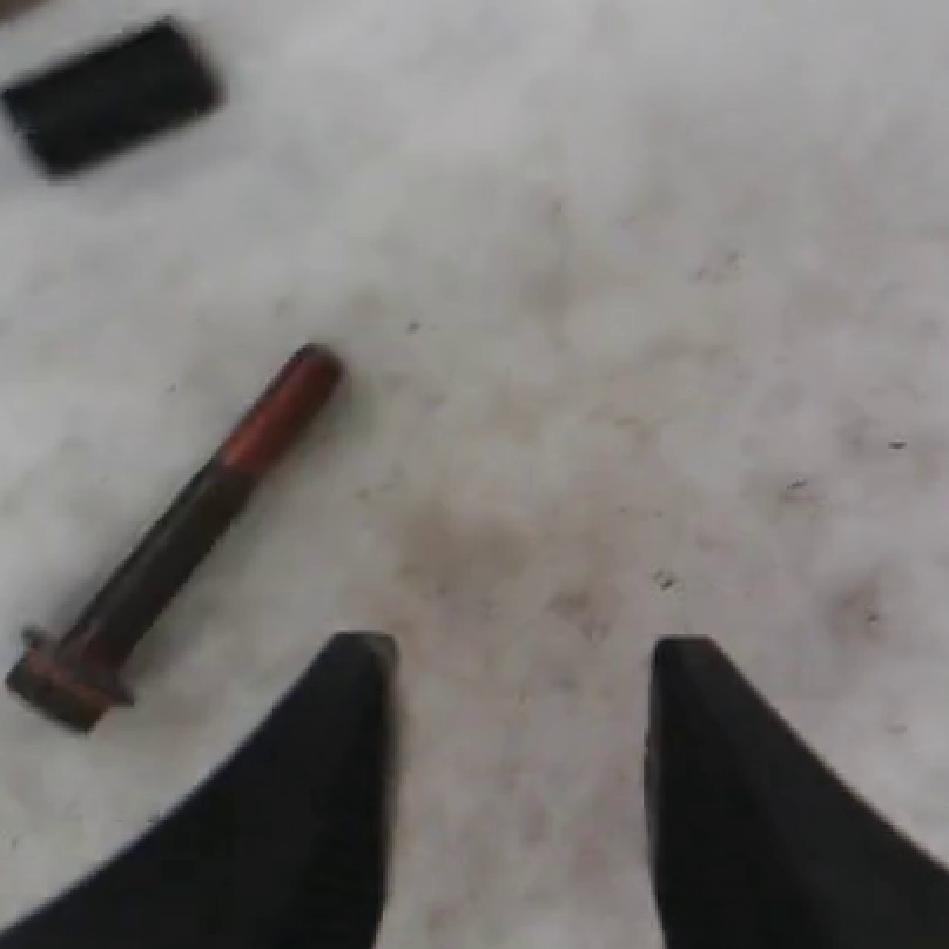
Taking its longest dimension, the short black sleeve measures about 35 mm.
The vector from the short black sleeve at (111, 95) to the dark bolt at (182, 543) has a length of 79 mm.
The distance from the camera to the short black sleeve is 203 mm.
